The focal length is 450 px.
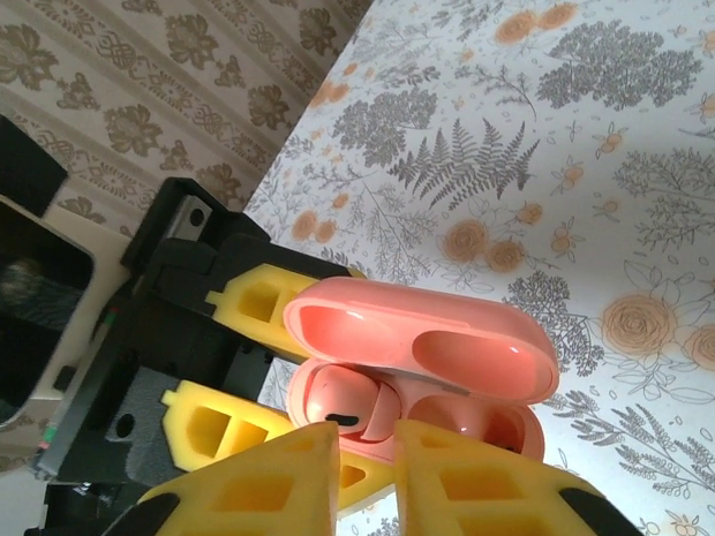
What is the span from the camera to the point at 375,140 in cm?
52.0

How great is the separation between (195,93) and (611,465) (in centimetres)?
63.0

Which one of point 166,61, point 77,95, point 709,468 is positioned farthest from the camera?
point 166,61

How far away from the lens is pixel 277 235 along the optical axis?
0.563 metres

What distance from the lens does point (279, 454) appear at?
75mm

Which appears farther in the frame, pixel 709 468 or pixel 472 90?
pixel 472 90

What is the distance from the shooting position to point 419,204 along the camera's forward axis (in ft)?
1.430

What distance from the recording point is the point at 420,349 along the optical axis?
3.81 inches

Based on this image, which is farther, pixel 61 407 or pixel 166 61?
pixel 166 61

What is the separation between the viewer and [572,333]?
0.301 metres

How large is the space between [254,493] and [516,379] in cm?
5.5

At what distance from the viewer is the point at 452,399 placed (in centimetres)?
10.1

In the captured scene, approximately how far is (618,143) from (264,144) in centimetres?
51.5

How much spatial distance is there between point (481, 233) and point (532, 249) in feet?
0.157

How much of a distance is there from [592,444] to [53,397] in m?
0.277

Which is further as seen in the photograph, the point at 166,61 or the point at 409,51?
the point at 166,61

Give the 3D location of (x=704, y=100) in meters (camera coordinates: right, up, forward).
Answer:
(0.242, 0.117, 0.309)

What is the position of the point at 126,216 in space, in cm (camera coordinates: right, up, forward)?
(-31.9, 7.2, 61.9)

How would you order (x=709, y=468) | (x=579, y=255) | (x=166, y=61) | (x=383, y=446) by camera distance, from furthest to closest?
(x=166, y=61) > (x=579, y=255) > (x=709, y=468) > (x=383, y=446)

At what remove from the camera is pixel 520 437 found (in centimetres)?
9.5

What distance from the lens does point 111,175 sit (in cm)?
59.1

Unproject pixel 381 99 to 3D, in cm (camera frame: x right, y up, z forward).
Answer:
(2.9, 20.4, 54.4)

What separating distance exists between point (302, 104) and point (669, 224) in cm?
57.1
